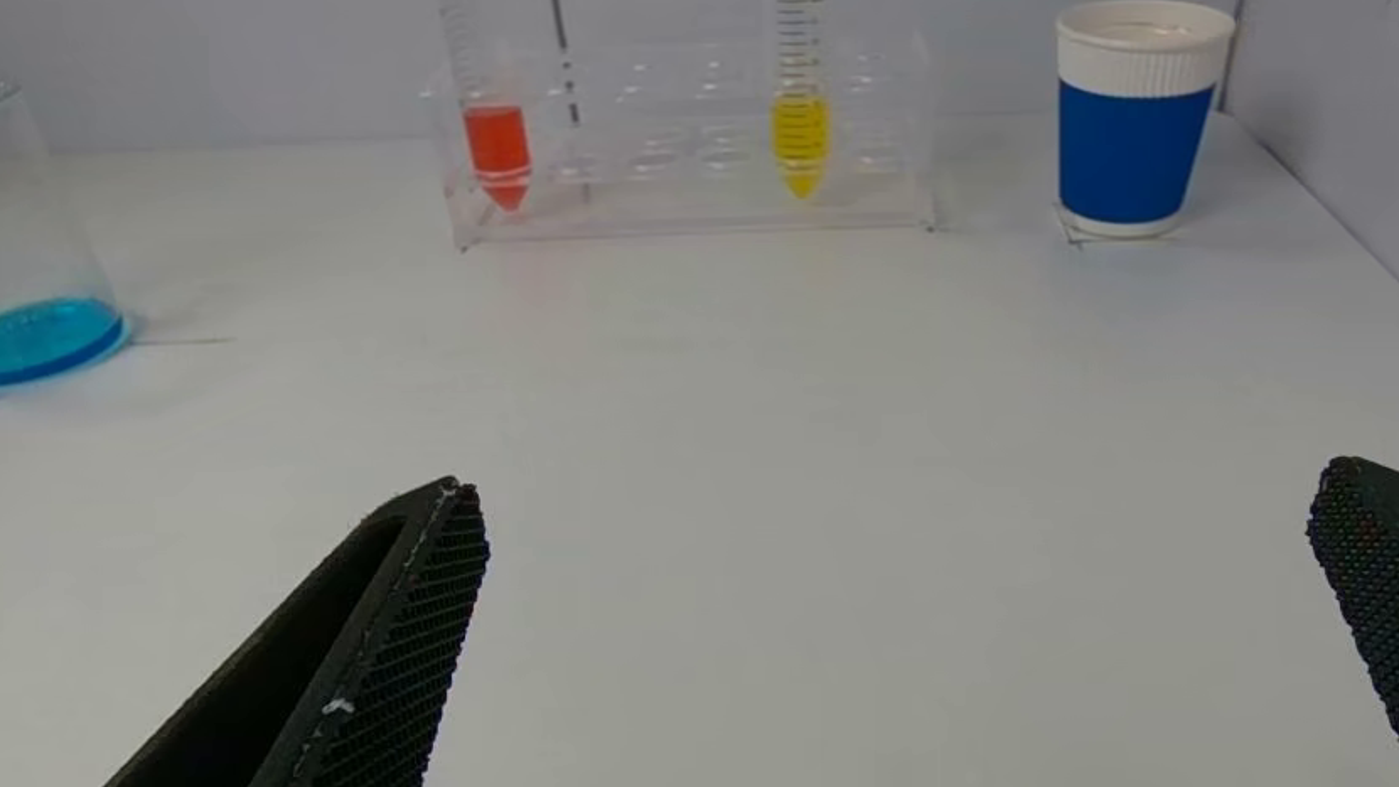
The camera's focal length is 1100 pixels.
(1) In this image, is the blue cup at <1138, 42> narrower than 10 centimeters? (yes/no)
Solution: Yes.
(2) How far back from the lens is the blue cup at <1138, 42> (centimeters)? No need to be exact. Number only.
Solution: 46
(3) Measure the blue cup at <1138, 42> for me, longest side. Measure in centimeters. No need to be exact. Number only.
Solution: 11
